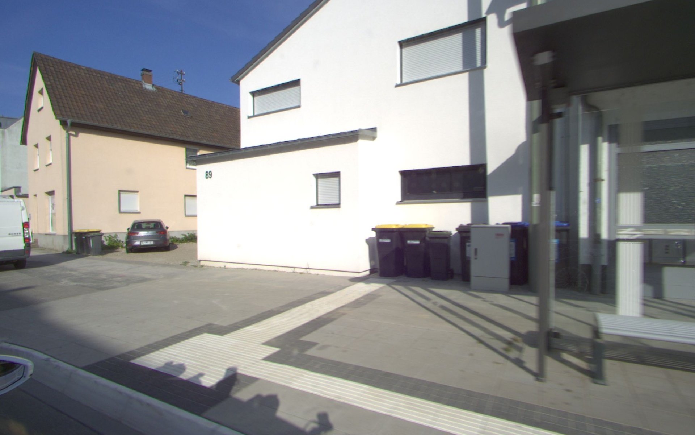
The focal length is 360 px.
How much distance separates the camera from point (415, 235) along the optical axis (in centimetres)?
726

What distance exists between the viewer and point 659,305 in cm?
488

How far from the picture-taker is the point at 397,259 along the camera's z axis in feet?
24.6

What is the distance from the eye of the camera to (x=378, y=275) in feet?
25.6

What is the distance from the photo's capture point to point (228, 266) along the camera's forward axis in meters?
10.1

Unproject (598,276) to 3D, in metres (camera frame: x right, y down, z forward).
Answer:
(3.75, 0.75, 5.33)

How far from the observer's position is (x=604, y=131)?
5.31 metres

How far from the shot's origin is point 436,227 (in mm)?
7702

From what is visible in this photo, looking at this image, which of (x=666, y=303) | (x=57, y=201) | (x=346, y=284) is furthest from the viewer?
(x=57, y=201)

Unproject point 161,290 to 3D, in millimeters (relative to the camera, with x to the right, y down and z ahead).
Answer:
(-3765, 1286, 7182)

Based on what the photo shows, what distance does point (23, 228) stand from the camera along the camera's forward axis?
11205 millimetres

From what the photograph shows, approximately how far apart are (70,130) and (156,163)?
408cm

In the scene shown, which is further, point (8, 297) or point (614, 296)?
point (8, 297)

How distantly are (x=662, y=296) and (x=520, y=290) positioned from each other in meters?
1.85

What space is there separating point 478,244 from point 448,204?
1.74 meters

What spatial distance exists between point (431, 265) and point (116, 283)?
7.29 m

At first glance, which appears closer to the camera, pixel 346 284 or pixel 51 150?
pixel 346 284

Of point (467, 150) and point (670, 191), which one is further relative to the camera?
point (467, 150)

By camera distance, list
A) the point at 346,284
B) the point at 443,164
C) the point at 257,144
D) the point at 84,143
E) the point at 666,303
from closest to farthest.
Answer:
the point at 666,303 < the point at 346,284 < the point at 443,164 < the point at 257,144 < the point at 84,143

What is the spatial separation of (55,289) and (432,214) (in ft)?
27.9

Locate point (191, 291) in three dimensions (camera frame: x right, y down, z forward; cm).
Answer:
(-305, 126, 692)

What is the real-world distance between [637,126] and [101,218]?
69.9 feet

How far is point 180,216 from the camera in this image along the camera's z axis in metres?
21.3
